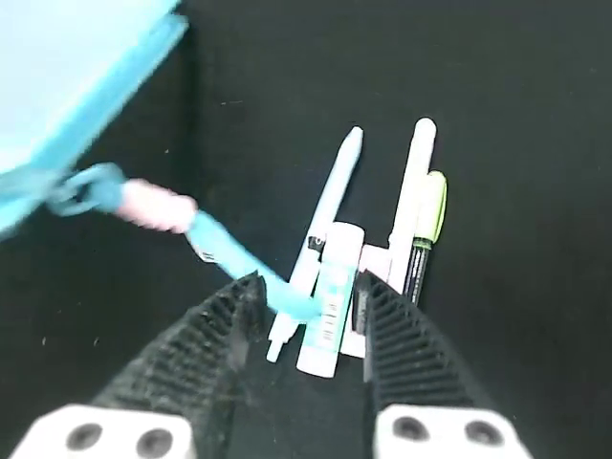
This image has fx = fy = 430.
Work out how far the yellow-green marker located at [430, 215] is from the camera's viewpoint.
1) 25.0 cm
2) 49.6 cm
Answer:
1)
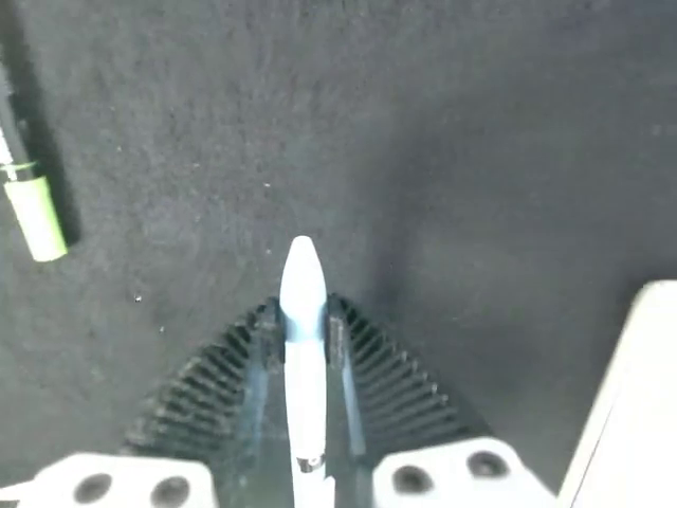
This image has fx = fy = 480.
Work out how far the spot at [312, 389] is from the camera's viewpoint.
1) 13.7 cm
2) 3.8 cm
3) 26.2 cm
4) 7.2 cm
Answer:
1)
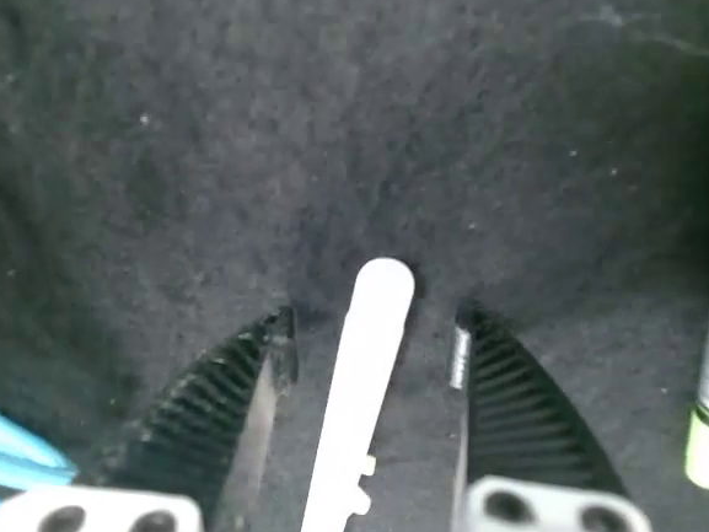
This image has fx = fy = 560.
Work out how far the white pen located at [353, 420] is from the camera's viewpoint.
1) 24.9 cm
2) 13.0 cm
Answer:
2)
